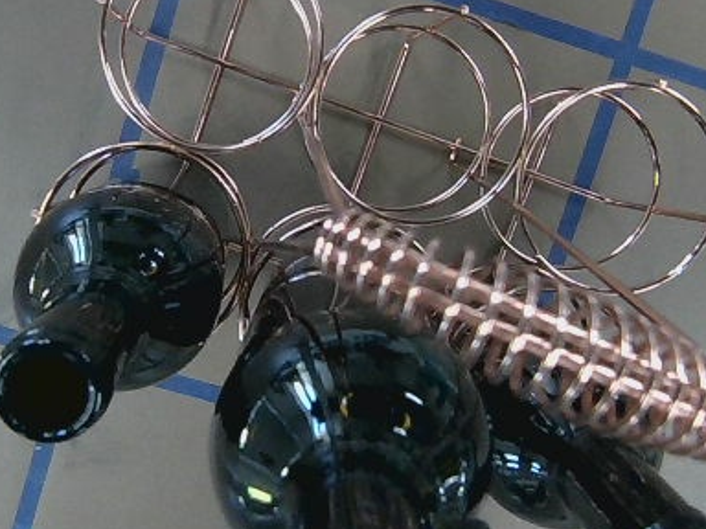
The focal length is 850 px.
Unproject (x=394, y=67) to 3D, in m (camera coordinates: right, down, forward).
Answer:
(0.021, -0.103, 0.441)

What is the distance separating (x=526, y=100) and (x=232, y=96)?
0.491 feet

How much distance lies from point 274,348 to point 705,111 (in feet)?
1.120

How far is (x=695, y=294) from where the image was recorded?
1.573ft

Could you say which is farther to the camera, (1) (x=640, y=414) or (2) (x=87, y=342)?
(2) (x=87, y=342)

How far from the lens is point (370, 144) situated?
1.453 ft

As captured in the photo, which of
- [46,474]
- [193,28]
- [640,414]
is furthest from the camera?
[46,474]

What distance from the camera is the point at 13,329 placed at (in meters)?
0.446

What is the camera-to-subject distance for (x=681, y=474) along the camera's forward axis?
49.7 centimetres

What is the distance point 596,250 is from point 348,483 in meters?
0.331

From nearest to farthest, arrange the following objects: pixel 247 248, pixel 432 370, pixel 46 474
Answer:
pixel 432 370, pixel 247 248, pixel 46 474

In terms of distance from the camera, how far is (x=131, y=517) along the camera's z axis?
0.469 metres

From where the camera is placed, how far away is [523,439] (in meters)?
0.299

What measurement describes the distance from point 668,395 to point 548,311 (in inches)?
0.90

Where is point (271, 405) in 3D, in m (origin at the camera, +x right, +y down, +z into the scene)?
(-0.019, 0.033, 0.200)

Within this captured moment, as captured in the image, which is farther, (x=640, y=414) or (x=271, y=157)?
(x=271, y=157)

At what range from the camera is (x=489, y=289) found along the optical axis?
13.4 cm

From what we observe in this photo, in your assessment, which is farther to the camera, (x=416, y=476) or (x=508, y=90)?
(x=508, y=90)

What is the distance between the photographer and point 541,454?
0.292 metres

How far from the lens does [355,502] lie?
0.527ft

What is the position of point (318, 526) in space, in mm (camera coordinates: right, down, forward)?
(-6, 47, 154)

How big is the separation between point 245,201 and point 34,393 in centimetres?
26.0

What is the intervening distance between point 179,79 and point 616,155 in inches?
9.26
